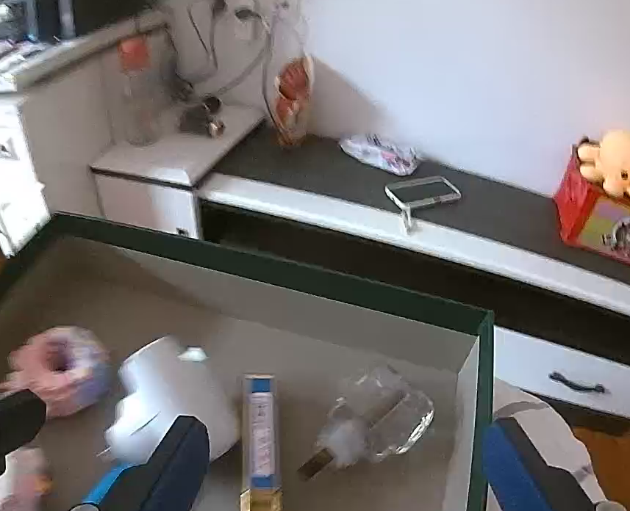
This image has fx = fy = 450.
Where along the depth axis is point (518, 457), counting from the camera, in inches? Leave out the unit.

3.4

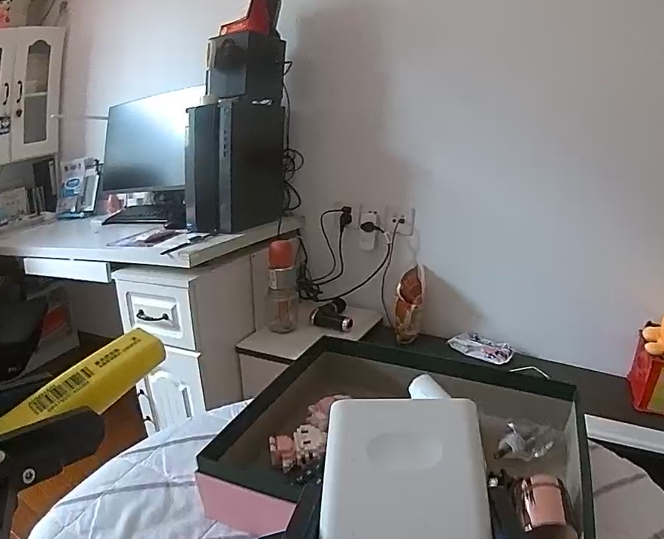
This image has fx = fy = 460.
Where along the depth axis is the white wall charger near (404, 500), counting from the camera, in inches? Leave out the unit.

3.6

